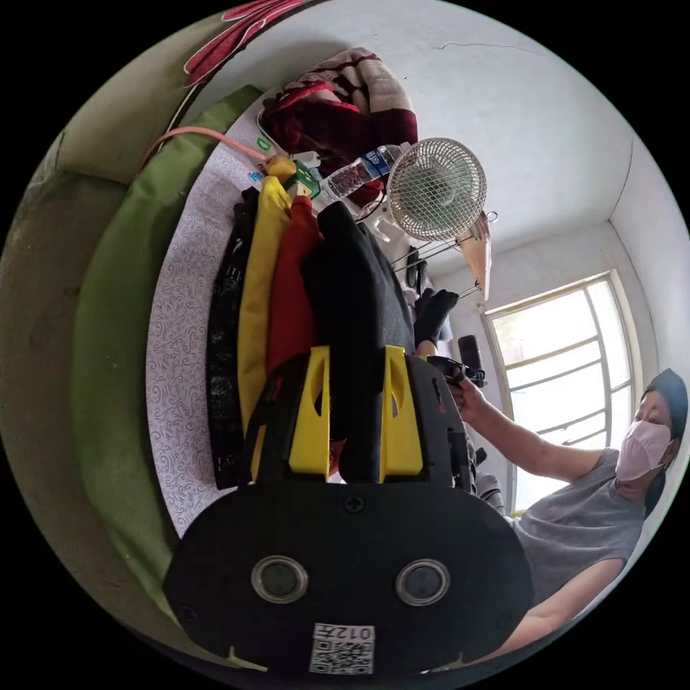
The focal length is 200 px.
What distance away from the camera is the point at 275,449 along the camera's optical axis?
66 mm

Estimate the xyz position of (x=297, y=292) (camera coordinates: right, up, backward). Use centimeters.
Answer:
(-4.5, 5.1, -16.8)

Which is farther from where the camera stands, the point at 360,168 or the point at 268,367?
the point at 360,168

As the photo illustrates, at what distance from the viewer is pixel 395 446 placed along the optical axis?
68 millimetres

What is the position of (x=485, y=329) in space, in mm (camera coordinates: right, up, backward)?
(1574, 243, -2005)

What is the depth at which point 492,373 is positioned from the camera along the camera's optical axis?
6.609ft

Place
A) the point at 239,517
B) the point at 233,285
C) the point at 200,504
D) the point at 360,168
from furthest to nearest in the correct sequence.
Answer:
the point at 360,168, the point at 233,285, the point at 200,504, the point at 239,517

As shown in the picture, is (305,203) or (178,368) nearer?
(178,368)

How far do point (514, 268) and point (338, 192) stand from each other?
7.730 ft

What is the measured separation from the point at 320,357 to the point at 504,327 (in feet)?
8.734

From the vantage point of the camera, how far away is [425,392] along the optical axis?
0.088 metres

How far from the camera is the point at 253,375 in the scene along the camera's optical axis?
0.502 feet

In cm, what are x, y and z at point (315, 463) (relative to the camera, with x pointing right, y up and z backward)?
(-1.2, -3.9, -6.3)

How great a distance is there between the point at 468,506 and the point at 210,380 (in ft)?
0.558

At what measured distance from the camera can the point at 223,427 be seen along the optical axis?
130 millimetres

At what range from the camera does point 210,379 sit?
0.436 ft

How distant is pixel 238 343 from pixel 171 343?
0.054m

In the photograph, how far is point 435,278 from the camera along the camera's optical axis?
231.2 cm

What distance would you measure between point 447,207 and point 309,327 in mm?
415

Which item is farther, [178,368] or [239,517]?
[178,368]

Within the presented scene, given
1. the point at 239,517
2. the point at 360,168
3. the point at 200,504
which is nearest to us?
the point at 239,517

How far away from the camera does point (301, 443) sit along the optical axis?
0.227ft

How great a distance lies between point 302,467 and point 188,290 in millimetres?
163
